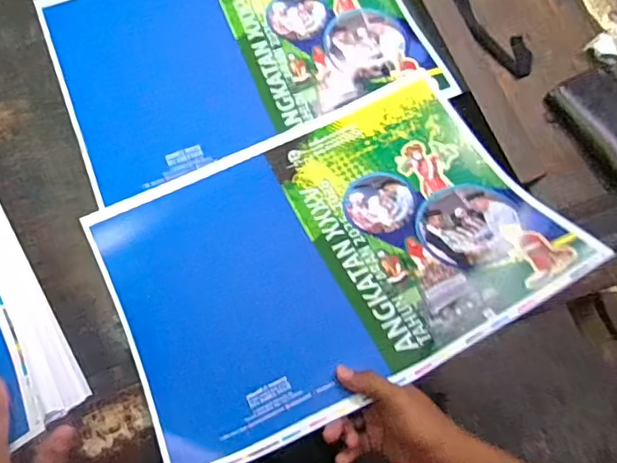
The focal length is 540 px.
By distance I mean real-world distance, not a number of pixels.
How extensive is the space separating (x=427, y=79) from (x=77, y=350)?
513 millimetres

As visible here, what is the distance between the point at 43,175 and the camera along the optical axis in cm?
61.1

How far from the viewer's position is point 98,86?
2.169 ft

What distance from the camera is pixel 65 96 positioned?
64.6 centimetres

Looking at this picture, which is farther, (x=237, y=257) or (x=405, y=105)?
(x=405, y=105)

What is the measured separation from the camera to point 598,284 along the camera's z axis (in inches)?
24.50

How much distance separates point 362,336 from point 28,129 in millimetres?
461

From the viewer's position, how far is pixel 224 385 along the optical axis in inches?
20.45

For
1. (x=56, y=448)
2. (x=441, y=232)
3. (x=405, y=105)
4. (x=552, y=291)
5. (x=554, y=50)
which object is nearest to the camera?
(x=56, y=448)

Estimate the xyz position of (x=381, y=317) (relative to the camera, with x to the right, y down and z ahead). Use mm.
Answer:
(72, 86, 541)

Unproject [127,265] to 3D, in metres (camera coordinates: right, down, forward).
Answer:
(-0.204, 0.038, 0.588)

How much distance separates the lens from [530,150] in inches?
25.59

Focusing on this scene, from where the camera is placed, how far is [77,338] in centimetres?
55.4

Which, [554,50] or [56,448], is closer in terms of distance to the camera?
[56,448]

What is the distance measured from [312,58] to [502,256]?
33.7 cm

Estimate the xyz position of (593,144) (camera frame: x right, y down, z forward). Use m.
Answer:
(0.336, -0.102, 0.678)

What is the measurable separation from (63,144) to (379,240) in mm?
388

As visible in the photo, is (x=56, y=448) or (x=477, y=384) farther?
(x=477, y=384)

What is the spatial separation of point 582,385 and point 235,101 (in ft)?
3.972

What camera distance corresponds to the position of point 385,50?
2.310 feet

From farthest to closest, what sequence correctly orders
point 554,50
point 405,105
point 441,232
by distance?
1. point 554,50
2. point 405,105
3. point 441,232

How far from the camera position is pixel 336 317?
54.4 centimetres

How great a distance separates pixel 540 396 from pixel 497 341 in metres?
0.170
